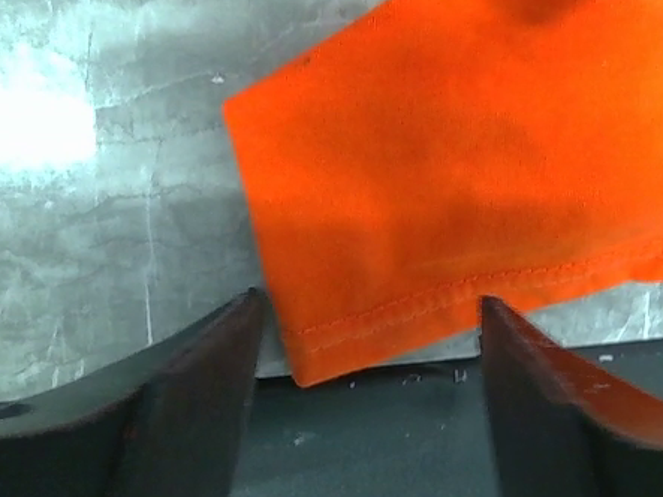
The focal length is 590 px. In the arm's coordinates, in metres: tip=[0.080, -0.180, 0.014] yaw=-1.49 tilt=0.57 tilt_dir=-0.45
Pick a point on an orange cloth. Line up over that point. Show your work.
Orange cloth: pixel (599, 98)
Spot straight below the gripper: (363, 300)
Offset right in the picture ≈ 0.053 m
Offset up in the picture ≈ 0.052 m
Picture right, in the arm's axes = (cos(yaw), sin(yaw)) = (cos(-1.49), sin(-1.49)) = (0.081, -0.997)
Picture up, in the arm's axes = (-sin(yaw), cos(yaw)) = (0.997, 0.081)
Move = offset right · picture right + offset up · picture up = 0.053 · (0.081, -0.997) + 0.052 · (0.997, 0.081) = (0.056, -0.049) m
Target = tip + move = (0.080, -0.180) + (0.056, -0.049) = (0.136, -0.229) m
Length of the move = √(0.056² + (-0.049)²) = 0.074 m
Lined up to begin with (within 0.02 m)? 0.074 ≥ 0.02, so no
